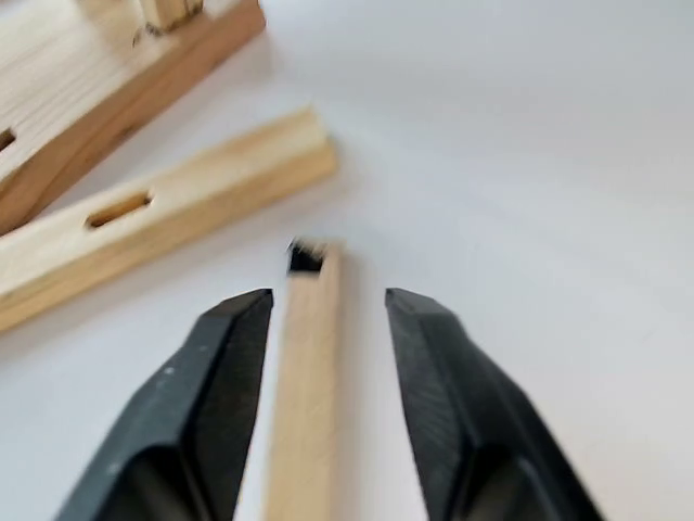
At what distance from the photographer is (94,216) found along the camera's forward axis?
159 millimetres

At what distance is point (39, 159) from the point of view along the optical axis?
0.573 ft

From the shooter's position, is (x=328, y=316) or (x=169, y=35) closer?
(x=328, y=316)

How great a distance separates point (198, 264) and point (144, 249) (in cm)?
2.6

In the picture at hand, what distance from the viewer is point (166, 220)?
0.16 m

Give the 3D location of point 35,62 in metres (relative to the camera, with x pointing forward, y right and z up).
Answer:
(0.204, -0.193, 0.138)

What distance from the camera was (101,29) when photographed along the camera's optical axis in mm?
209

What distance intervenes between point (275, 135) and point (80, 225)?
104mm

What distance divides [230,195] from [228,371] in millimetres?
117

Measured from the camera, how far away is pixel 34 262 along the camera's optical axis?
15.1 cm

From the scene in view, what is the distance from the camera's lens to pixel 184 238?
16.9 centimetres

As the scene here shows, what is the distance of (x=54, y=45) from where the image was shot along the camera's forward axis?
0.21m

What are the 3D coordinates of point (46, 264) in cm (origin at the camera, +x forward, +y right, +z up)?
(15.0, -13.3, 0.7)

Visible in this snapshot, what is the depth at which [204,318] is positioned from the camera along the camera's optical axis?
7.6 cm

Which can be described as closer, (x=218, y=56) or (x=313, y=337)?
(x=313, y=337)

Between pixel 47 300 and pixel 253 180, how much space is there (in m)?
0.11

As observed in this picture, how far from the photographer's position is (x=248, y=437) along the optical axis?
76mm

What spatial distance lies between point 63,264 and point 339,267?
12.5 centimetres

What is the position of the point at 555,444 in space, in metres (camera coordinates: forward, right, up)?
(0.054, 0.036, -0.027)

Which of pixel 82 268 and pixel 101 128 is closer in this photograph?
pixel 82 268

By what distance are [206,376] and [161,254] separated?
0.426 feet
